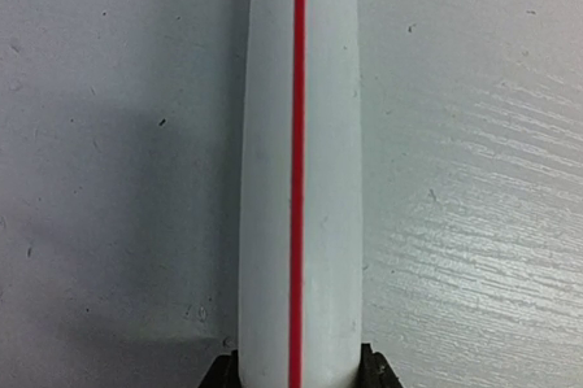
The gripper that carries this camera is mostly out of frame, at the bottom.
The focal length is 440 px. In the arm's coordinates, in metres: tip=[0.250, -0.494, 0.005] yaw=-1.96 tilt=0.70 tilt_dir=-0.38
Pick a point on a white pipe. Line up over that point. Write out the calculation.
White pipe: pixel (331, 341)
Spot straight below the gripper: (306, 364)
Error right in the picture ≈ 0.006 m
Error up in the picture ≈ 0.008 m
Picture right, in the arm's axes = (cos(yaw), sin(yaw)) = (cos(-1.96), sin(-1.96)) = (-0.379, -0.925)
Picture up, in the arm's axes = (-sin(yaw), cos(yaw)) = (0.925, -0.379)
Move = error right × picture right + error up × picture up = 0.006 × (-0.379, -0.925) + 0.008 × (0.925, -0.379) = (0.005, -0.009) m
New position = tip + move = (0.250, -0.494) + (0.005, -0.009) = (0.255, -0.503) m
Distance to move = √(0.005² + (-0.009)²) = 0.010 m
Lined up already (within 0.02 m)? 0.010 < 0.02, so yes
